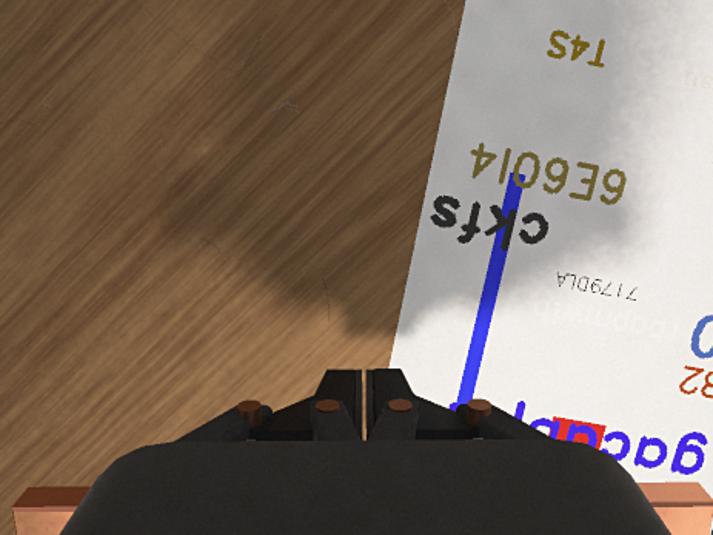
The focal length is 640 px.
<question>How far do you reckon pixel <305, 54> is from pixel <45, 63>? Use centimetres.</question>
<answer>They're about 6.3 cm apart.</answer>
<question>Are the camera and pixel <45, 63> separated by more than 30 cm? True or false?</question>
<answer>false</answer>
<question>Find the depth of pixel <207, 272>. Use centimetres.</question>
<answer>Its depth is about 16.6 cm.</answer>
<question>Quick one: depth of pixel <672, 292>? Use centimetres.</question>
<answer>Pixel <672, 292> sits about 16.6 cm away.</answer>
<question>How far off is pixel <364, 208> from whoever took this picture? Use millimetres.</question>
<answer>It's roughly 162 mm from the lens.</answer>
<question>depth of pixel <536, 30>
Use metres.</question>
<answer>0.151 m or so.</answer>
